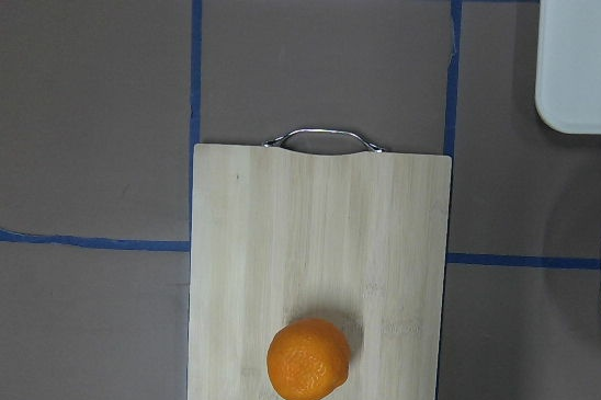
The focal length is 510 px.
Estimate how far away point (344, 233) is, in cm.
48.0
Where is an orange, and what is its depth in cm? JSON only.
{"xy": [309, 358], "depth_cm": 42.0}
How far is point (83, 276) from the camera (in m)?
0.508
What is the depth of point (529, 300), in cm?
48.2
